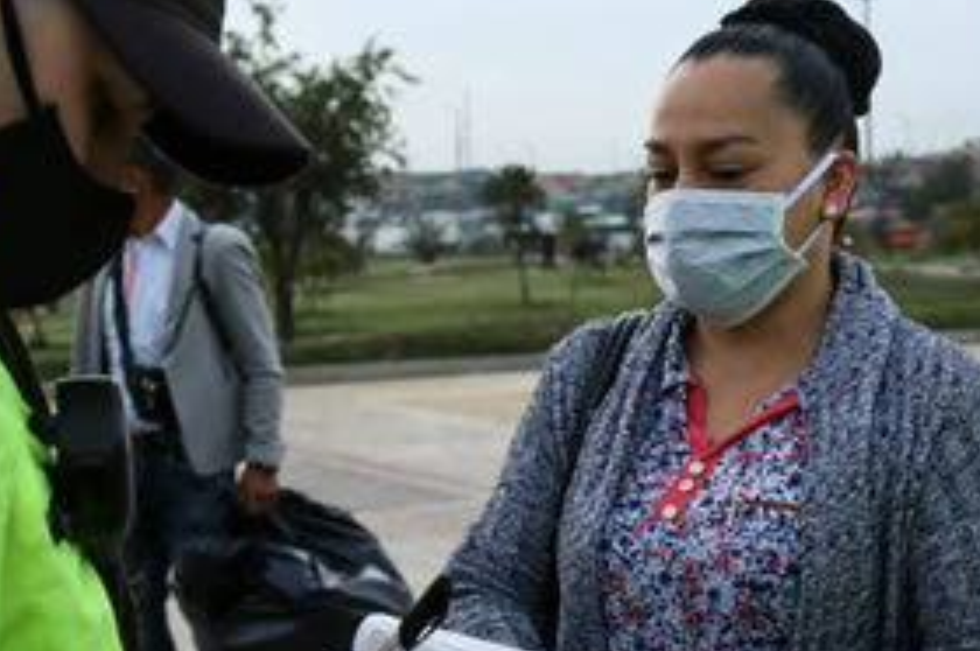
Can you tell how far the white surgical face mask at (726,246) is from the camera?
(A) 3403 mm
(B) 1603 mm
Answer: (B) 1603 mm
